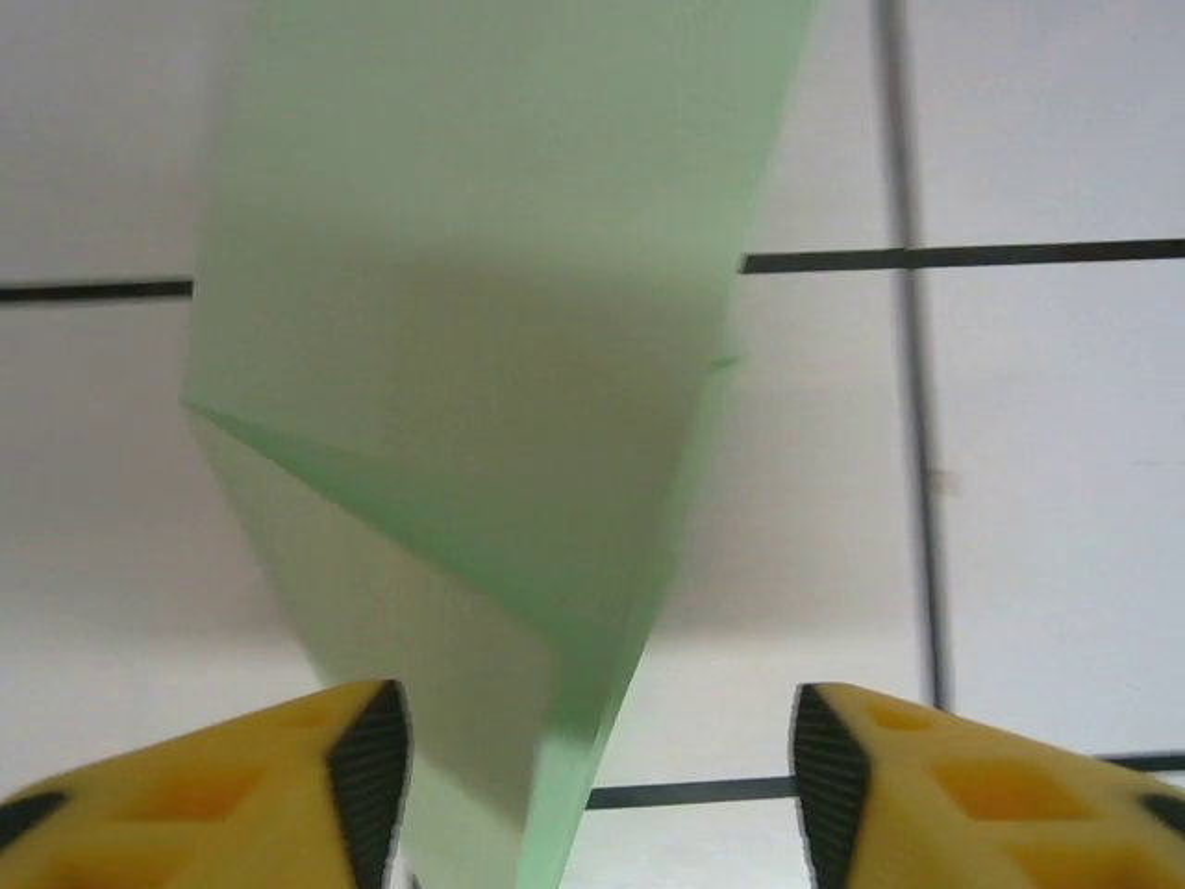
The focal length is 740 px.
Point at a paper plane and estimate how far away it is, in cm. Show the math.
Pixel: (500, 371)
Edges: (190, 347), (702, 462)
Span in the image = sqrt((702 - 190)^2 + (462 - 347)^2) = 525 px
Actual span: about 10.0 cm
Distance = focal length * actual span / span in the image = 740 * 10.0 / 525 = 14.1 cm
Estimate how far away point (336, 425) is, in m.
0.14
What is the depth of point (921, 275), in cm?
14.3
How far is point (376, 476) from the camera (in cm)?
13.6
